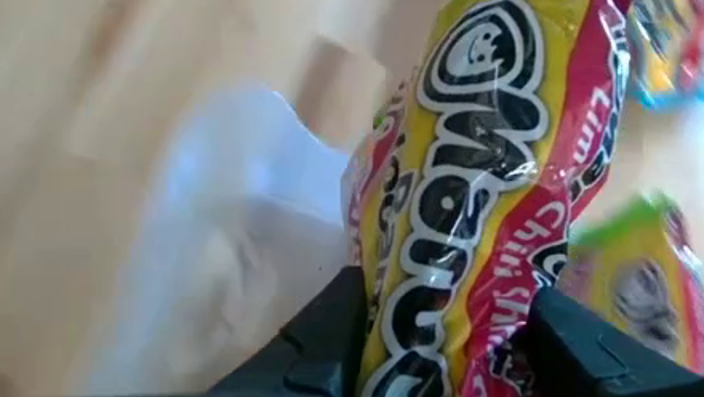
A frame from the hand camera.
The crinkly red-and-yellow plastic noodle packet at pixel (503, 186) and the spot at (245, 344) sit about 7.2 in from each other.
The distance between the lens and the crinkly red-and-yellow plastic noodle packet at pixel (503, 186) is 3.1 in.
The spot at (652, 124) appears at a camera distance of 13.4 in.
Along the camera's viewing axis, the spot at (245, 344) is 9.2 in out.
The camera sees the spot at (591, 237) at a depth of 7.7 in.
